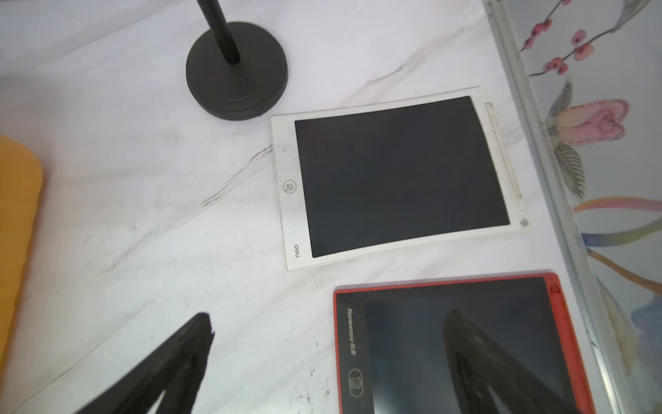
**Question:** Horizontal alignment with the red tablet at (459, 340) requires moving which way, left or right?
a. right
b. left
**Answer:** a

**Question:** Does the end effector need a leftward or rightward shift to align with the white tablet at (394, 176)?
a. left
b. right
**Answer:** b

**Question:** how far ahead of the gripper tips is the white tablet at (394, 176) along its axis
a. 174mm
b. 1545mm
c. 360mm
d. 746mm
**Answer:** a

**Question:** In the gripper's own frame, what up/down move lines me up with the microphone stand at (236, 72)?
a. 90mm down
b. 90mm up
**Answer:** b

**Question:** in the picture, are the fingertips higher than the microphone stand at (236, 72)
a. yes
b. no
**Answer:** b

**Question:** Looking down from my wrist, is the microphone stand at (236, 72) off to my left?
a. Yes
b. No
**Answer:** a

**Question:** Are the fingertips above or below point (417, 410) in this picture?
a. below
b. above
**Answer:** b

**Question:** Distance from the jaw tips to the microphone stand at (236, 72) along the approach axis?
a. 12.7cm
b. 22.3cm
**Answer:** b

